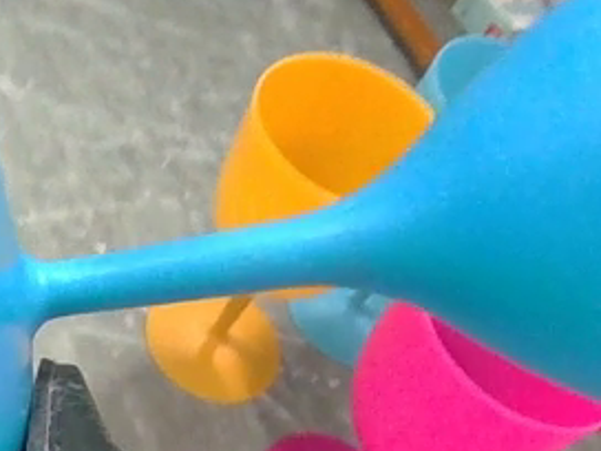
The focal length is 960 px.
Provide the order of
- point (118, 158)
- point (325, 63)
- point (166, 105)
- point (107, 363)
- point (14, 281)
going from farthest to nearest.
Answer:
point (166, 105)
point (118, 158)
point (107, 363)
point (325, 63)
point (14, 281)

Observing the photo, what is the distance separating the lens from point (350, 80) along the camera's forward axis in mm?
423

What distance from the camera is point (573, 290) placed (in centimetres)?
12.7

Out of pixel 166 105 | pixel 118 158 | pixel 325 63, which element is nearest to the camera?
pixel 325 63

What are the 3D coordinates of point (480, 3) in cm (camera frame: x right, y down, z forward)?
(12.1, -15.7, 73.6)

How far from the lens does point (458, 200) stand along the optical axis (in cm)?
13.0

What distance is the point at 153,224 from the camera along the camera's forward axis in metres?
0.543

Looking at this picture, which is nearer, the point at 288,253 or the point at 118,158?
the point at 288,253

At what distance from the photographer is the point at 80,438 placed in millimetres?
109

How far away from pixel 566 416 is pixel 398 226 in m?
0.266

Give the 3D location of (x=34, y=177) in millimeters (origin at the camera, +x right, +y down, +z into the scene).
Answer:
(-150, -27, 527)

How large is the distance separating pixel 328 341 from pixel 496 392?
0.453 ft

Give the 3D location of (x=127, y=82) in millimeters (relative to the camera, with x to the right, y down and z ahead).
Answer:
(-111, -91, 608)

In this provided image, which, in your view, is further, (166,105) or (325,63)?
(166,105)

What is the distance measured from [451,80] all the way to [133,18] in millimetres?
262

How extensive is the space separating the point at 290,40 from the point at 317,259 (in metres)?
0.584

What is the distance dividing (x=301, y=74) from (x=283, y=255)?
11.33 inches

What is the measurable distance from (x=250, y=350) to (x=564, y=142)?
39.8cm

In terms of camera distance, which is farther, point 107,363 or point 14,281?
point 107,363

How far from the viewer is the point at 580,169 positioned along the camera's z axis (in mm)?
124

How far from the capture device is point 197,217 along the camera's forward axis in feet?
1.837

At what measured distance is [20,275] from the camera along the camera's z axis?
0.408 ft

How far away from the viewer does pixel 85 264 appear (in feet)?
0.420
